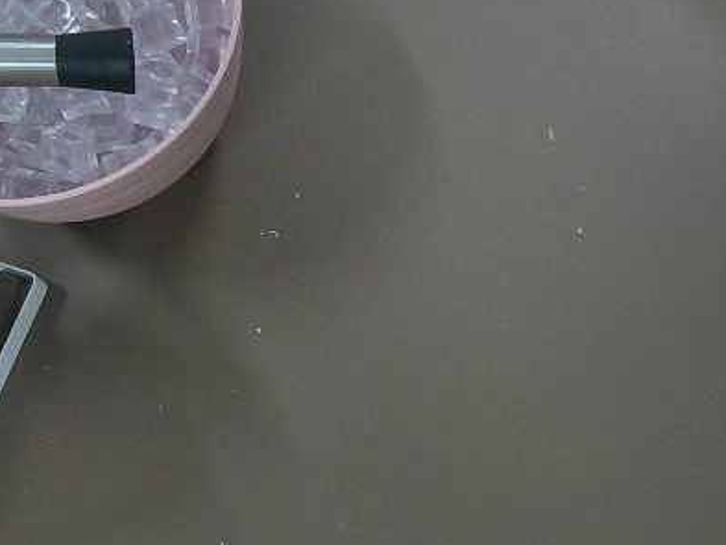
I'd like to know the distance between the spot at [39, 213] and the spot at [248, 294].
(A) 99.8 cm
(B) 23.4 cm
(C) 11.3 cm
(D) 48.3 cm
C
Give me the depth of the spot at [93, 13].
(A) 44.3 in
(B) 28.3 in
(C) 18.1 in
C
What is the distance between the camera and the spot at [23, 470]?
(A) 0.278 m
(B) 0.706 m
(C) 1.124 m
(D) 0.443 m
D
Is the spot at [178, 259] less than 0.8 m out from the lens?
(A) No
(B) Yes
B
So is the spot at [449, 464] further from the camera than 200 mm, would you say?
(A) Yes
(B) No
A
